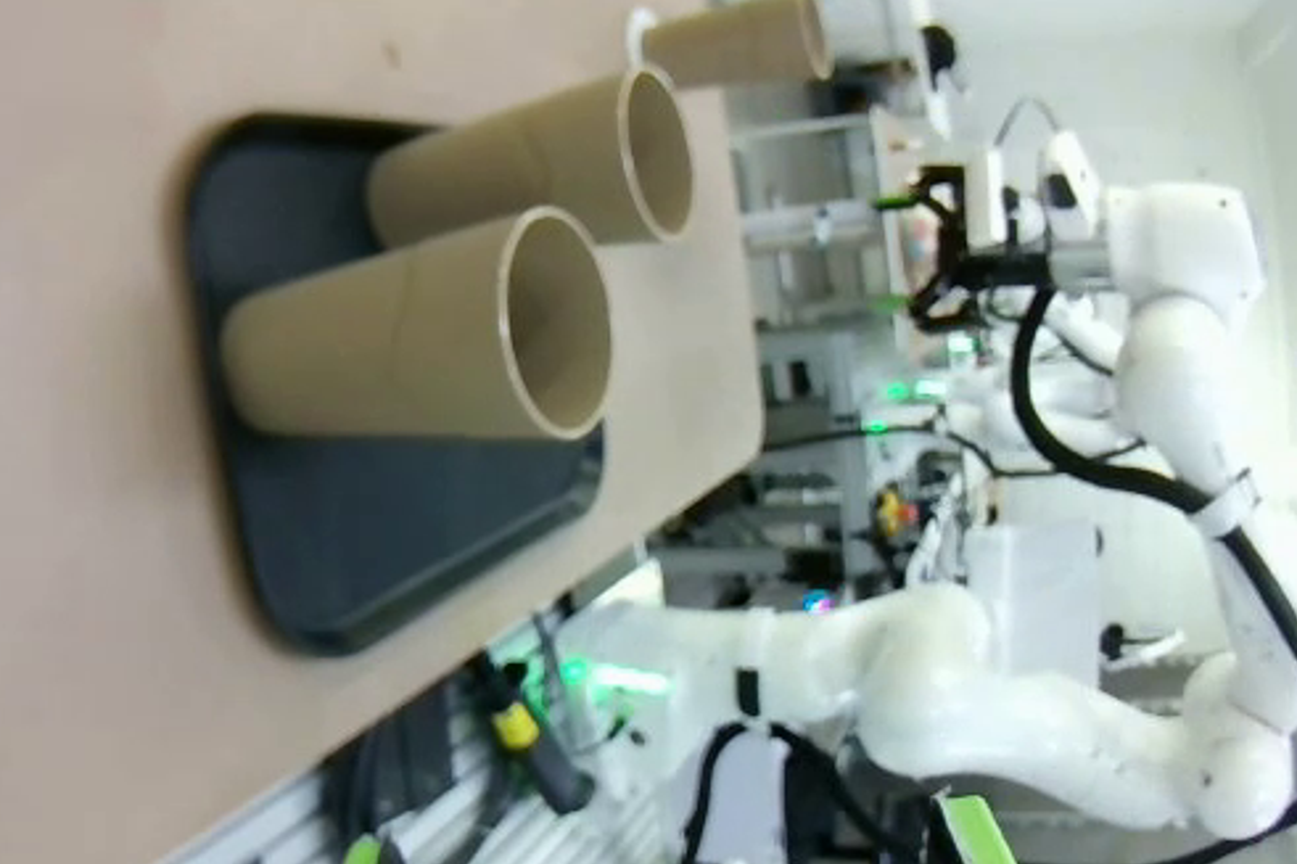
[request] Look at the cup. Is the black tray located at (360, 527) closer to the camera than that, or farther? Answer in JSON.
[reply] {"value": "farther"}
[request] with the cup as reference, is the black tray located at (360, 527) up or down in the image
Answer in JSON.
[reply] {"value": "down"}
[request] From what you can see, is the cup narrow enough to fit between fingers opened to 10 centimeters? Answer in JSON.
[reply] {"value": true}
